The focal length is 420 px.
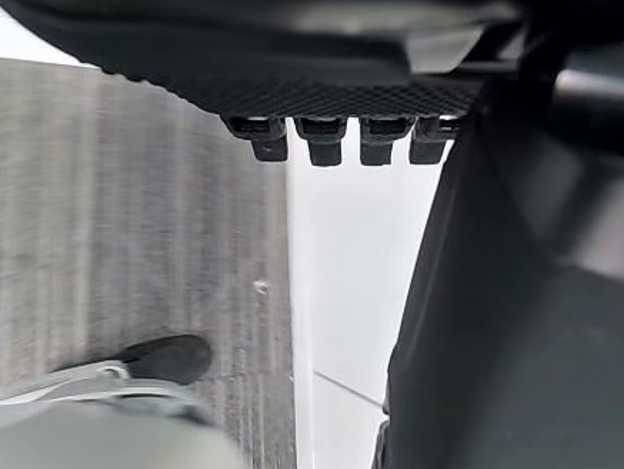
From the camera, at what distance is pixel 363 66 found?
0.057 metres

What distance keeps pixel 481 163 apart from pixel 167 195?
0.607 metres

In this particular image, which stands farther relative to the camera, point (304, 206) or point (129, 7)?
point (304, 206)

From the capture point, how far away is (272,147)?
0.419 feet

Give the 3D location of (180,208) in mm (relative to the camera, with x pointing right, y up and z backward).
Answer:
(-181, 37, -613)

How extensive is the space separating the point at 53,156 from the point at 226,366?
0.355 metres

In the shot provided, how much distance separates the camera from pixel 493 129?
45 millimetres

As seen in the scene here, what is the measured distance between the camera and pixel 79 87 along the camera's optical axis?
0.597 m

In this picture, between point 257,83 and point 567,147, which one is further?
point 257,83

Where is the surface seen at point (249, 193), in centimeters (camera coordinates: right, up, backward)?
(-9.1, 6.1, -64.0)

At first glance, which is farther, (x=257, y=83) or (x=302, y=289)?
(x=302, y=289)

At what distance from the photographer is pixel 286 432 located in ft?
2.008

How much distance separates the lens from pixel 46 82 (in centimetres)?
58.7

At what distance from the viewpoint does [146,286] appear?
1.941 feet

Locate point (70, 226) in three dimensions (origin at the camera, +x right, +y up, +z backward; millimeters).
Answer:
(-307, 10, -577)

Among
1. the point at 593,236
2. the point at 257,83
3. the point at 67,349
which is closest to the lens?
the point at 593,236

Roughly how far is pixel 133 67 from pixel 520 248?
59 millimetres

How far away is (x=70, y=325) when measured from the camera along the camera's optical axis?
1.853 feet

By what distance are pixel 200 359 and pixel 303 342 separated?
14.0cm

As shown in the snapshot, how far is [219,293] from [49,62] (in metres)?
0.376

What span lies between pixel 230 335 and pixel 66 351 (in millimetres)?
198

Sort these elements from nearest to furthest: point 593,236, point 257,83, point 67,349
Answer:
1. point 593,236
2. point 257,83
3. point 67,349

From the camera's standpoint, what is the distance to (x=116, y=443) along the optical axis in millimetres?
157
